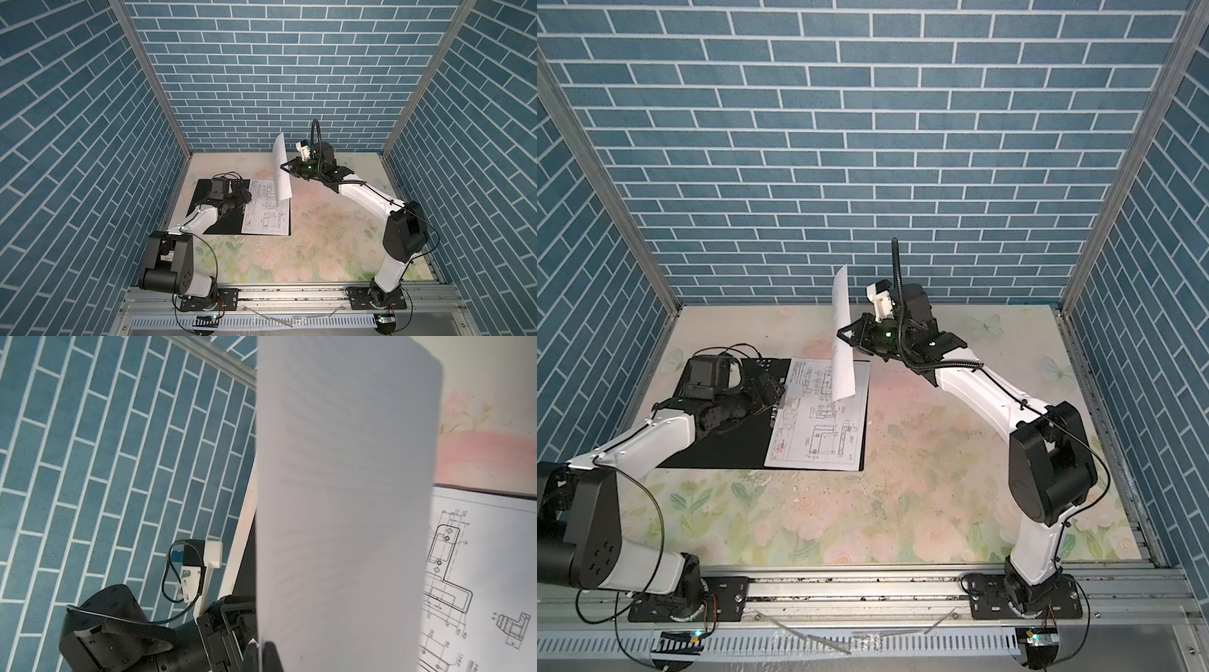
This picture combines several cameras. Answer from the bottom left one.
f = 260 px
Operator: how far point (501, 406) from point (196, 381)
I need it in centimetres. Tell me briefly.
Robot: The real-world distance between point (501, 406) and point (196, 381) is approximately 56.2 cm.
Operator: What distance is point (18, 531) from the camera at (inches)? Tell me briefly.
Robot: Point (18, 531) sits 18.3 in from the camera.
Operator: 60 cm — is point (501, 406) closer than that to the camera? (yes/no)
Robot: Yes.
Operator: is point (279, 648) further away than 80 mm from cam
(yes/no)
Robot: Yes.
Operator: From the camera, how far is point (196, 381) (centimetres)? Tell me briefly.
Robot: The distance from the camera to point (196, 381) is 61.5 cm.
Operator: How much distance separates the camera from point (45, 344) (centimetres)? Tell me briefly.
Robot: From the lens, point (45, 344) is about 45.7 cm away.
